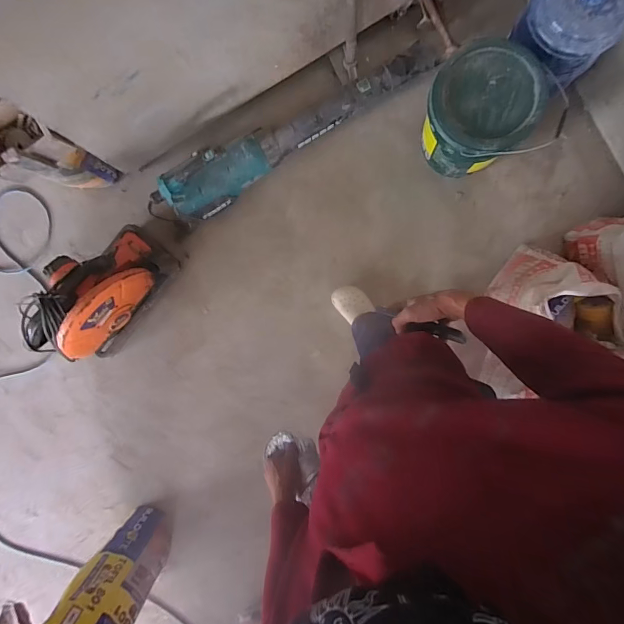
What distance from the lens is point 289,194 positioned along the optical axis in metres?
1.396

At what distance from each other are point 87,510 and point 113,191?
4.011 ft

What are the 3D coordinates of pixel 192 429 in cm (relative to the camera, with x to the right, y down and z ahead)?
(-45.7, 44.7, 149.3)

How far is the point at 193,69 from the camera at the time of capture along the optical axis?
1071 millimetres

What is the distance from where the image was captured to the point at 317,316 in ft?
4.702

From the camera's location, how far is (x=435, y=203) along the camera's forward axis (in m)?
1.369

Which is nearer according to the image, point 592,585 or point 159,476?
point 592,585

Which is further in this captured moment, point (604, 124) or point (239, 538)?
point (239, 538)

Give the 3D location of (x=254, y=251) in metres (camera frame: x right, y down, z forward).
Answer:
(-0.211, -0.221, 1.429)

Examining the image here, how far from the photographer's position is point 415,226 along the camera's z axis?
4.497 feet

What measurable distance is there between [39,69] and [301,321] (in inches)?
39.06

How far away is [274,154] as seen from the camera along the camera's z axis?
1313 mm

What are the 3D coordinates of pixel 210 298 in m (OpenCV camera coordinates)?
(-0.376, -0.051, 1.448)

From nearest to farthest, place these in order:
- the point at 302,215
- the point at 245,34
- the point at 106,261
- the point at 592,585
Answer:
the point at 592,585 < the point at 245,34 < the point at 106,261 < the point at 302,215

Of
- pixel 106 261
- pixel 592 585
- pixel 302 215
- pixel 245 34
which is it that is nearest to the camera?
pixel 592 585

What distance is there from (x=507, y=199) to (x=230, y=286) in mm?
1021

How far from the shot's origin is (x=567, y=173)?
1344 mm

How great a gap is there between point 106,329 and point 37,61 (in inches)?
28.29

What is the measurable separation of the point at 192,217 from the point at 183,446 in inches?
33.79

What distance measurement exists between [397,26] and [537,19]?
510mm

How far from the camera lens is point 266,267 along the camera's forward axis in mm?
1437

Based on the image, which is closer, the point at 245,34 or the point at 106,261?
the point at 245,34

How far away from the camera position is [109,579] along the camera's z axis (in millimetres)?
1162
